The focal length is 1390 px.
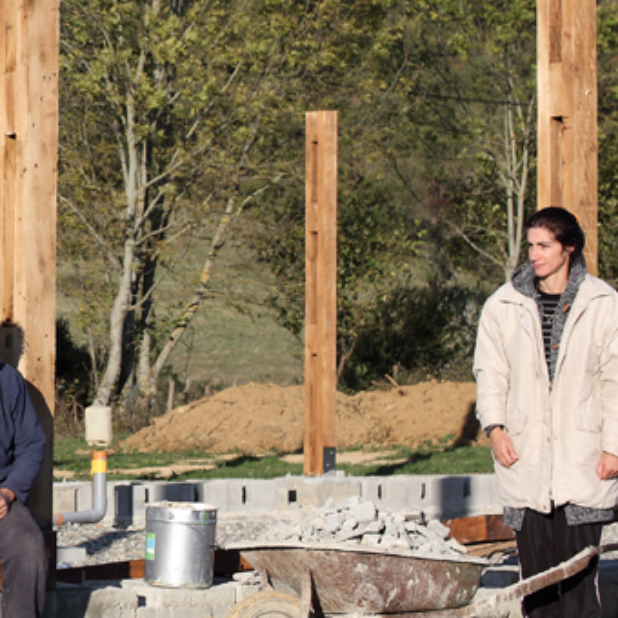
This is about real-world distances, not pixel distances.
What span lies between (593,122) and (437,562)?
9.79ft

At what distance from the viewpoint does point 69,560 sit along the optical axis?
8002mm

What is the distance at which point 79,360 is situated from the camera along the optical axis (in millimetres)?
20865

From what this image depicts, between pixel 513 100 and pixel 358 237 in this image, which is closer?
pixel 358 237

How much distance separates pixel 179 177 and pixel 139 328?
7.67ft

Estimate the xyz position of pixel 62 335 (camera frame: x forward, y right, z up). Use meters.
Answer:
(20.46, -3.64, -0.39)

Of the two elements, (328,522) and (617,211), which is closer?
(328,522)

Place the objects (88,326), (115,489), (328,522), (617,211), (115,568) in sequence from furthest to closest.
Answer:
(617,211) → (88,326) → (115,489) → (115,568) → (328,522)

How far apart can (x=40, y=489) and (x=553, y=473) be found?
2174mm

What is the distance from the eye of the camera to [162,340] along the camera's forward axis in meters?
21.0

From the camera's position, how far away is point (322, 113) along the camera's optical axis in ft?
37.1

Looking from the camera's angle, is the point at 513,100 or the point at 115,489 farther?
the point at 513,100

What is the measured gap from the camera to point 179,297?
20542 millimetres

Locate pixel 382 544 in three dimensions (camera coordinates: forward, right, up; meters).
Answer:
(4.84, 0.25, -0.81)

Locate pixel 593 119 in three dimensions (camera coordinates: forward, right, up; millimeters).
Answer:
(6857, 1402, 937)

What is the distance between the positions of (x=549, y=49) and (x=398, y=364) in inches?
661

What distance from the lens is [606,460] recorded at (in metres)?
5.04

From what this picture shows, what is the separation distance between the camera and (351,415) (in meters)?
17.3

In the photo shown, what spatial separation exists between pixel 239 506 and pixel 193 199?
10.3 metres

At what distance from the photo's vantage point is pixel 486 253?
87.6ft

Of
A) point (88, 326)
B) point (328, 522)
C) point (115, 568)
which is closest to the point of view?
point (328, 522)

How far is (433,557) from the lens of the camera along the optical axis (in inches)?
183

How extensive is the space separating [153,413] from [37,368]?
44.7 feet
